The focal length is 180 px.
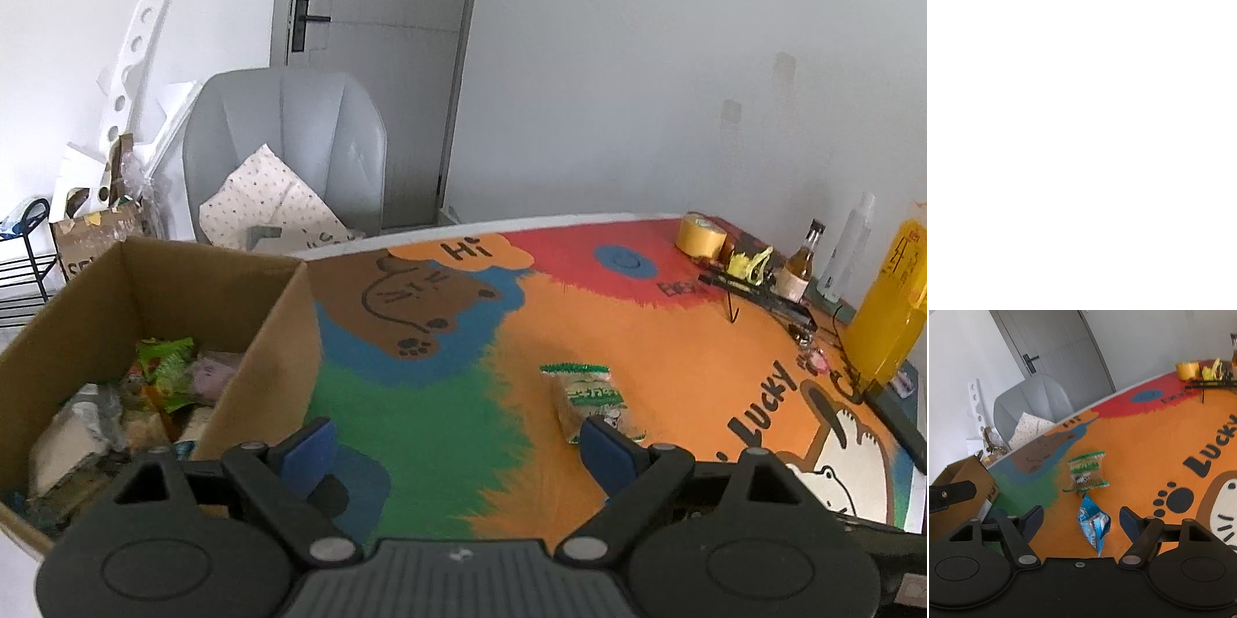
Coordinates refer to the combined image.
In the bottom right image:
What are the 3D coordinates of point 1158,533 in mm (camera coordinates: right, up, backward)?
(36, -33, -74)

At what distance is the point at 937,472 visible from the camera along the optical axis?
5.558ft

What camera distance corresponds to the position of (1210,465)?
188 millimetres

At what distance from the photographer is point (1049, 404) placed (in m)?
1.010

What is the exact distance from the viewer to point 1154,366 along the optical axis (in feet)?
3.472

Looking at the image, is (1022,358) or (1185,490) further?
(1022,358)

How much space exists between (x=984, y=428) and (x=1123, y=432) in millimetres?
1619

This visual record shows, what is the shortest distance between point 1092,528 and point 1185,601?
5.35 inches

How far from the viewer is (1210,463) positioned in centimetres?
18.9

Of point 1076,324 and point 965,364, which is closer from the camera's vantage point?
point 965,364

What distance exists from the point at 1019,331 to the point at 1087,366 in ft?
2.755

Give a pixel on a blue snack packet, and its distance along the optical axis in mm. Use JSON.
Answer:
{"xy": [1094, 523], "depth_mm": 164}

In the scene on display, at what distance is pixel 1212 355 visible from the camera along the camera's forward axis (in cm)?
56.6

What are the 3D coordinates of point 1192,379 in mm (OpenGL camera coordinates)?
(307, 237, -384)

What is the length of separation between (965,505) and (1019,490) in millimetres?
108

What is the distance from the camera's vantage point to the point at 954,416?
150.8 centimetres

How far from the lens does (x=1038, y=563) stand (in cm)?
5.4

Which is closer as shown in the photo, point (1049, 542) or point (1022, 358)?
point (1049, 542)
